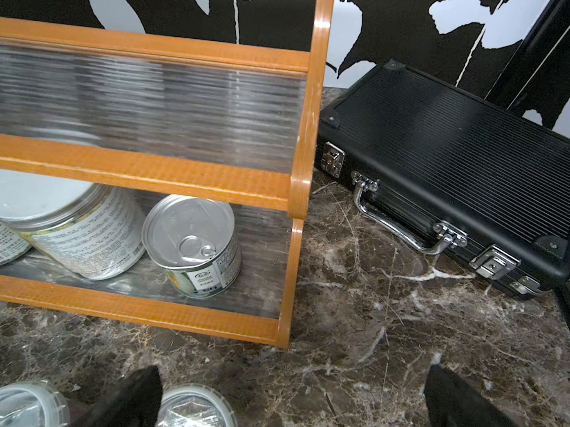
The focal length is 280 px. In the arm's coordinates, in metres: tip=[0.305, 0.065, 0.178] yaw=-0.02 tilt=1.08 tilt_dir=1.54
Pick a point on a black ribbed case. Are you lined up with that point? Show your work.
Black ribbed case: at (452, 174)
Where the gripper would land if lowered straight down: (285, 409)
Gap right in the image ≈ 0.176 m
Gap up in the image ≈ 0.200 m
Image right, in the arm's axes = (cos(yaw), sin(yaw)) = (cos(-0.02), sin(-0.02)) = (1.000, -0.020)
Image up, in the arm's axes = (-sin(yaw), cos(yaw)) = (0.020, 1.000)
Move = gap right × image right + gap up × image up = 0.176 × (1.000, -0.020) + 0.200 × (0.020, 1.000) = (0.180, 0.196) m
Goal = tip + move = (0.305, 0.065) + (0.180, 0.196) = (0.485, 0.261) m
Distance to move = √(0.180² + 0.196²) = 0.266 m
Lined up (within 0.02 m)? 0.266 ≥ 0.02, so no
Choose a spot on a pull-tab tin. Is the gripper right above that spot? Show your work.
Pull-tab tin: at (193, 247)
Where the gripper would land if lowered straight down: (285, 409)
Gap right in the image ≈ -0.077 m
Gap up in the image ≈ 0.097 m
Image right, in the arm's axes = (cos(yaw), sin(yaw)) = (cos(-0.02), sin(-0.02)) = (1.000, -0.020)
Image up, in the arm's axes = (-sin(yaw), cos(yaw)) = (0.020, 1.000)
Move = gap right × image right + gap up × image up = -0.077 × (1.000, -0.020) + 0.097 × (0.020, 1.000) = (-0.075, 0.099) m
Goal = tip + move = (0.305, 0.065) + (-0.075, 0.099) = (0.230, 0.164) m
Distance to move = √((-0.075)² + 0.099²) = 0.124 m
Lined up (within 0.02 m)? 0.124 ≥ 0.02, so no
